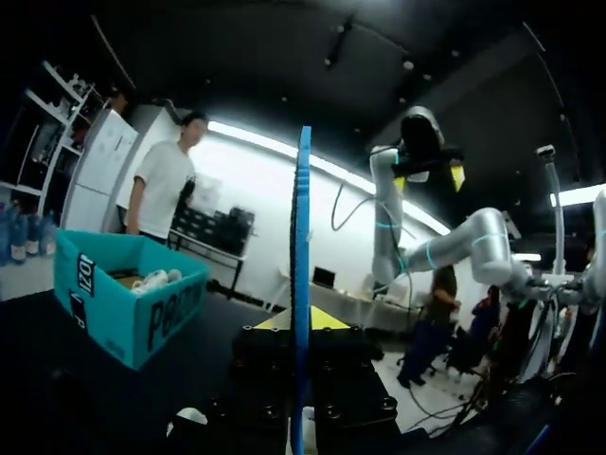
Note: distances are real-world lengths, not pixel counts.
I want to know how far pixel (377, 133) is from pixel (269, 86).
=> about 174.5 cm
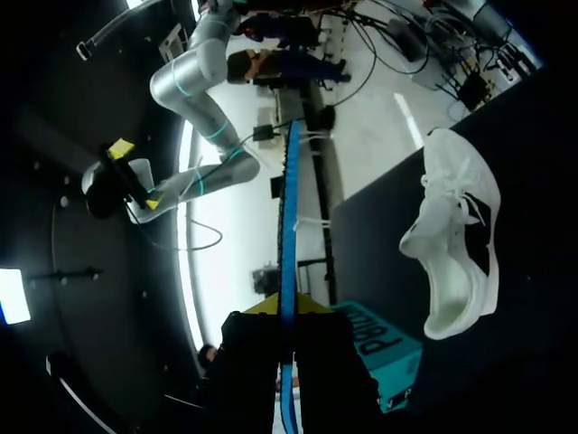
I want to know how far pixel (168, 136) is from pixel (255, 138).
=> about 183.1 cm
